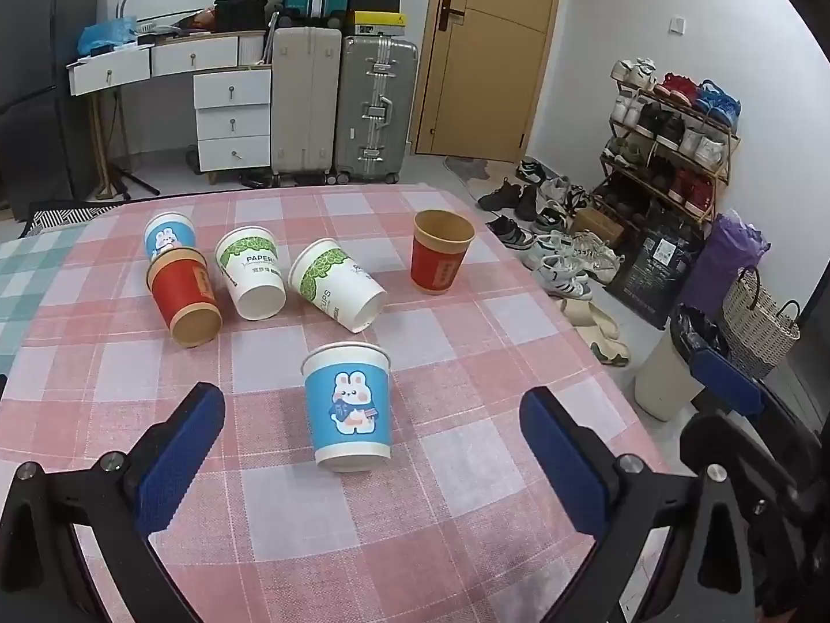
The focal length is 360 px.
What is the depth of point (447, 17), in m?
1.709
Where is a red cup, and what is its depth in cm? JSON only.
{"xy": [177, 277], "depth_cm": 31.6}
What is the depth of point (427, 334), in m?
0.382
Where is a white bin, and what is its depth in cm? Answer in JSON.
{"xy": [663, 389], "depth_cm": 77.9}
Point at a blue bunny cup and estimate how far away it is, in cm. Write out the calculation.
Position in the image: (346, 378)
Opposite edges: (307, 407), (389, 406)
Apparent span = √((389 − 307)² + (407 − 406)²) = 82 px
Real span ≈ 6.0 cm
Depth = focal length × real span / apparent span = 360 × 6.0 / 82 = 26.3 cm
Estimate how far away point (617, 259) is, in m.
1.317
